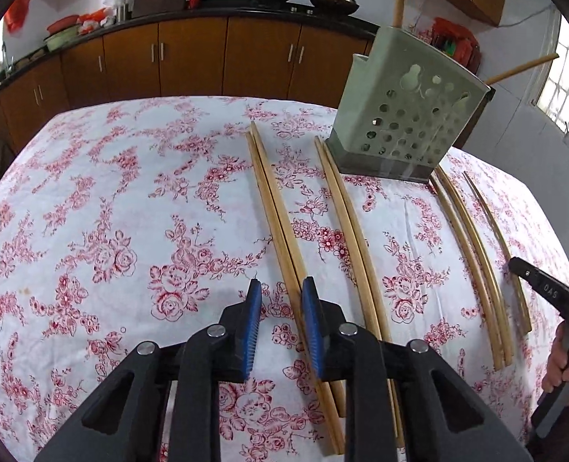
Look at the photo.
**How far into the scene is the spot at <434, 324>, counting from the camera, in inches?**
approx. 5.3 inches

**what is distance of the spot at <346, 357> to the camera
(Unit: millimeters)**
approx. 65 millimeters

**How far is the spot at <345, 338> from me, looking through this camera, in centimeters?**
approx. 7.0 centimeters

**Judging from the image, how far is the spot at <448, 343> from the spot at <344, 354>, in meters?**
approx. 0.123 meters

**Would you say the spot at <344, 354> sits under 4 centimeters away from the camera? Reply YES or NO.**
NO

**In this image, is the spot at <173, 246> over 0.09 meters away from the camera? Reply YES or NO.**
YES

